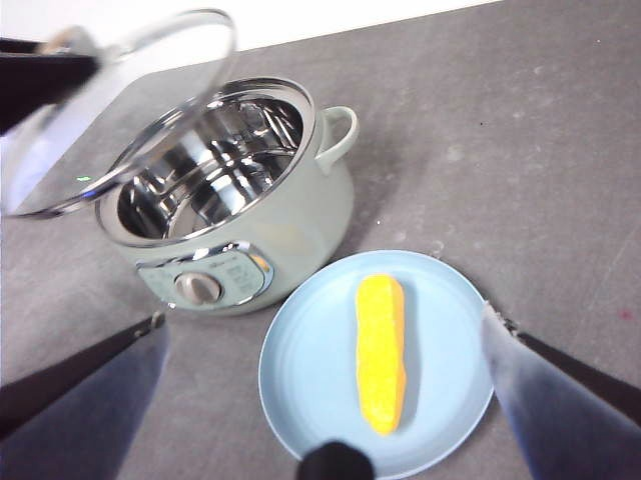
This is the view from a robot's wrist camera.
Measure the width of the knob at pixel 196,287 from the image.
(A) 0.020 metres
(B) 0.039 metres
(B) 0.039 metres
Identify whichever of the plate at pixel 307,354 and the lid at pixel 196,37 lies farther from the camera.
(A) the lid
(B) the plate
(A) the lid
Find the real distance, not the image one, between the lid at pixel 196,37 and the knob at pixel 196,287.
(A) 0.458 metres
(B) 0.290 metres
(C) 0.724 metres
(C) 0.724 metres
